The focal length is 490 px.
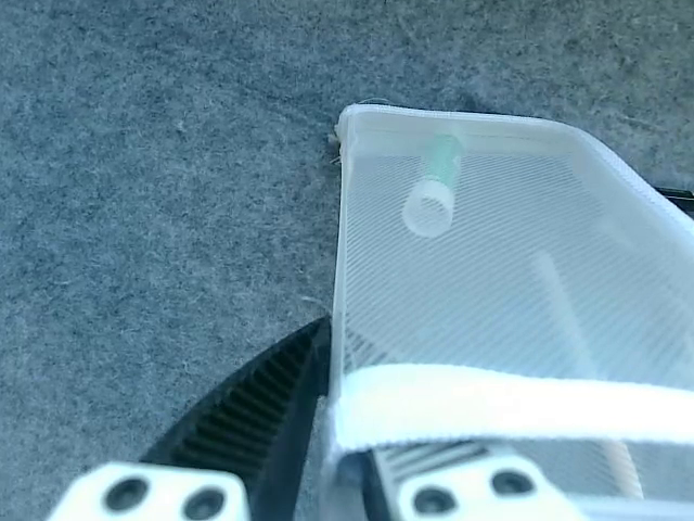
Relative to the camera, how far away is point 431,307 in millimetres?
253

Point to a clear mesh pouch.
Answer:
(487, 270)

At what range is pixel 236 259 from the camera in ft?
0.864

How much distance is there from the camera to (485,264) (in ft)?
0.820

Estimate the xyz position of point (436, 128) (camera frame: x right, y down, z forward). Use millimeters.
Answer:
(47, -67, 250)

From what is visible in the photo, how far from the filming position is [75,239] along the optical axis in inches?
10.48

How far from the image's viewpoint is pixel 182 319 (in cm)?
26.6

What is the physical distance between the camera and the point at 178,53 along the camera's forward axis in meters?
0.260

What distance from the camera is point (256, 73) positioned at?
0.850ft

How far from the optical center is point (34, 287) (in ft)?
0.879

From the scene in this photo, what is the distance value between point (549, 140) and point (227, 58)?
17.1 cm

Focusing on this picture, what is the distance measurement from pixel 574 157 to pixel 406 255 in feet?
0.316

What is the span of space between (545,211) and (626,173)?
0.043m

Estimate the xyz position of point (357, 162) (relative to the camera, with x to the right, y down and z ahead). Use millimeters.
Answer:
(6, -51, 253)

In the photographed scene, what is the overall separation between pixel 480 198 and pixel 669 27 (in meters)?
0.129
